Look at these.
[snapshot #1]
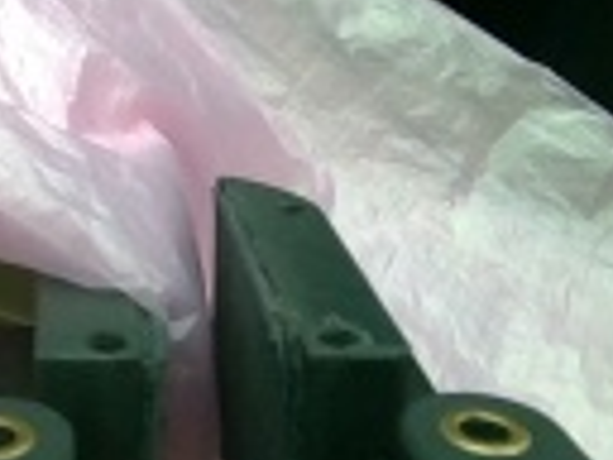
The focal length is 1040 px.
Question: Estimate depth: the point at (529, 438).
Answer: approximately 7.2 cm

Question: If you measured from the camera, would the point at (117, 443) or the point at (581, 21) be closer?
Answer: the point at (117, 443)

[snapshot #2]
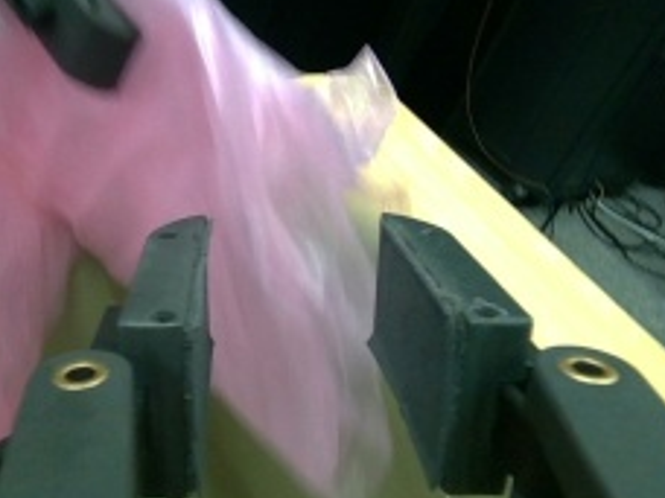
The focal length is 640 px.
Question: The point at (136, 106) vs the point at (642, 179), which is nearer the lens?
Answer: the point at (136, 106)

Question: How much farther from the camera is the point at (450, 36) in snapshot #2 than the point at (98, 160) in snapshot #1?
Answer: 157.7 cm

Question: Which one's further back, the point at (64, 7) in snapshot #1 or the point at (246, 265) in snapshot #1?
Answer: the point at (64, 7) in snapshot #1

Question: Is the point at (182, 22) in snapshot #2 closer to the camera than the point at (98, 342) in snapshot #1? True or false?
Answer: false

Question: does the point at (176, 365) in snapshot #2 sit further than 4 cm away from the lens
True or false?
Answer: true

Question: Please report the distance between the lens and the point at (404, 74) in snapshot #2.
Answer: approximately 174.2 cm

